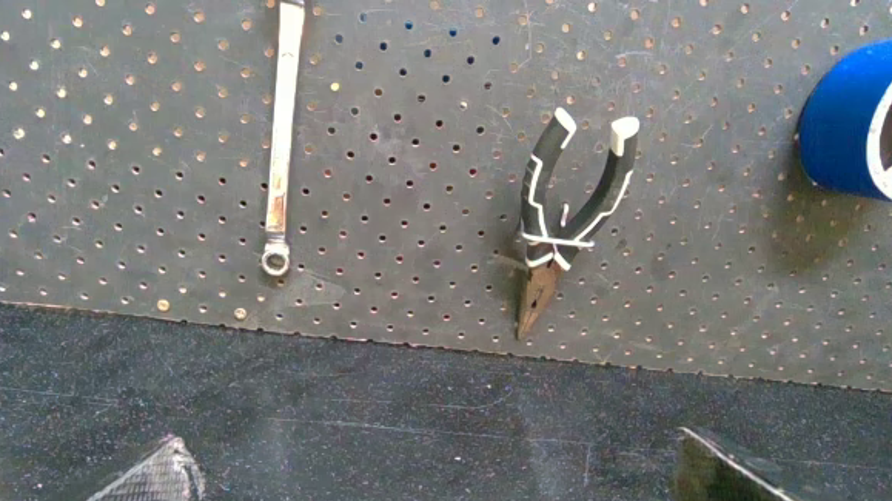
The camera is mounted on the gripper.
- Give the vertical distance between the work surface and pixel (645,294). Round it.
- approximately 0.07 m
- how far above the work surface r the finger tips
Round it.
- approximately 0.16 m
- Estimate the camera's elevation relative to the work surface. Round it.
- approximately 0.24 m
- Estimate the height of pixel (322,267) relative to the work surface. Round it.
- approximately 0.06 m
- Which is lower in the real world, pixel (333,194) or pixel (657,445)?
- pixel (657,445)
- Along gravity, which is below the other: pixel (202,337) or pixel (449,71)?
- pixel (202,337)
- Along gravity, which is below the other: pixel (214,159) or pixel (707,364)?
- pixel (707,364)
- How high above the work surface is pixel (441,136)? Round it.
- approximately 0.16 m
